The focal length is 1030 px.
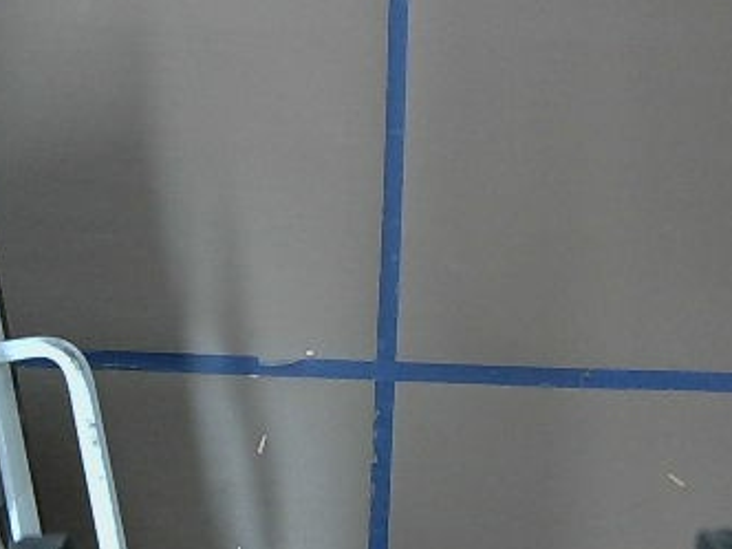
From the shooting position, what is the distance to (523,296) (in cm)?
51.2

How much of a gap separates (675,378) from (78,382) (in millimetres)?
299

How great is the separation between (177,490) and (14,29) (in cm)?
24.3

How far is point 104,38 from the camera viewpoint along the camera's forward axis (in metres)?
0.510

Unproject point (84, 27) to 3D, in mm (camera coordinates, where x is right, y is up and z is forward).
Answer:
(-140, 123, 510)

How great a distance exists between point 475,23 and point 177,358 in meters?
0.221

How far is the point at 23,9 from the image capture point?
509mm

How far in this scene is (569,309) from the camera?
1.682ft

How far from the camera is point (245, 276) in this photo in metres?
0.507

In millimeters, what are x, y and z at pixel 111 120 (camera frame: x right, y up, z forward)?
(-126, 77, 509)

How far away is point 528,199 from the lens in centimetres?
51.5

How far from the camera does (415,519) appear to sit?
19.87 inches

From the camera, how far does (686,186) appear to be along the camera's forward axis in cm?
51.8

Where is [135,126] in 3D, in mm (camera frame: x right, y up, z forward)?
(-114, 73, 509)

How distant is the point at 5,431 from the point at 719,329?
34.3cm

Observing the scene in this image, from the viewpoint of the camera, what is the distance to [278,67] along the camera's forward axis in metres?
0.513

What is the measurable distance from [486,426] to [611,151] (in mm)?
149

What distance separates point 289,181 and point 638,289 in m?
0.179
